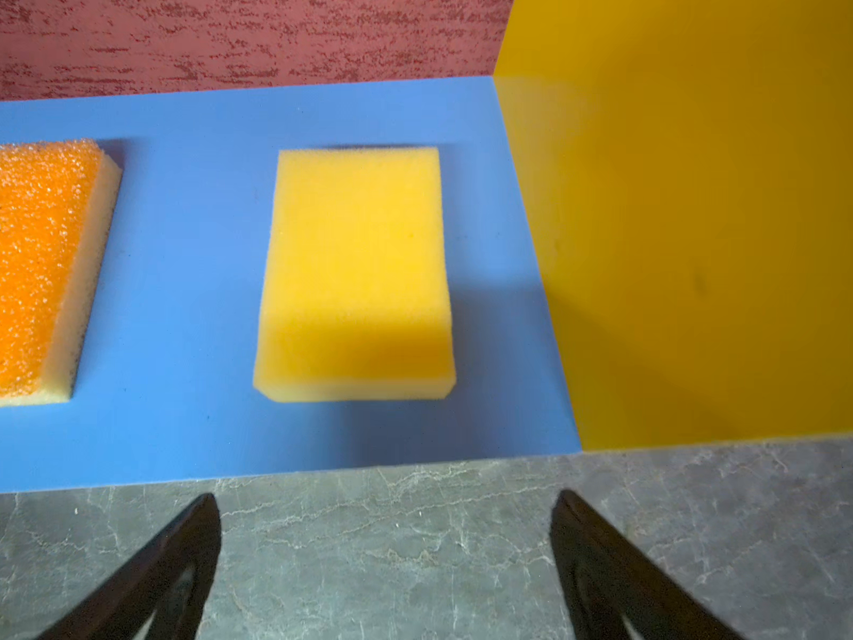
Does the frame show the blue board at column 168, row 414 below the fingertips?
No.
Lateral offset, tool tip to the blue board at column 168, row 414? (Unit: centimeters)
Estimate: 8.7 cm to the left.
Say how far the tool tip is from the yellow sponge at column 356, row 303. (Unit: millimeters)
Estimated at 66 mm.
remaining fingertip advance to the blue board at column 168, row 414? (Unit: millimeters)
Looks like 51 mm.
